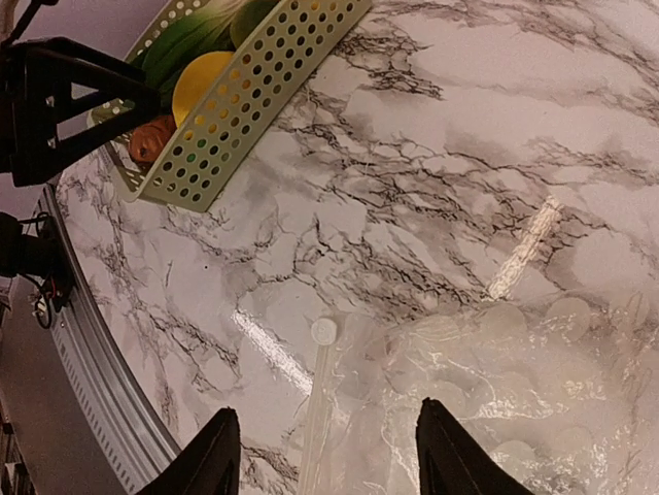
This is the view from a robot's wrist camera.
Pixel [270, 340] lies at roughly 265 millimeters from the camera.
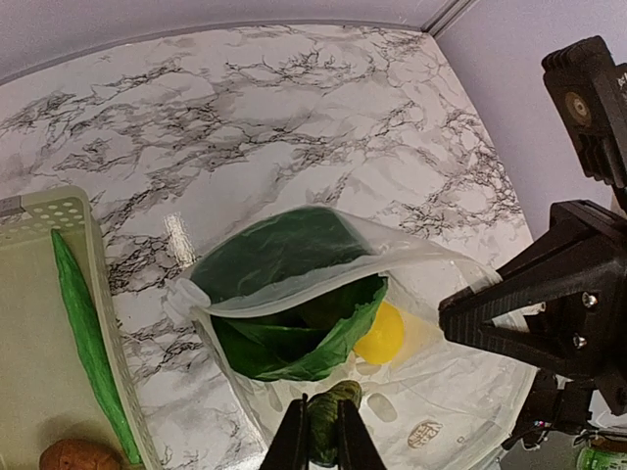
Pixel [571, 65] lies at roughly 83 millimeters from the camera.
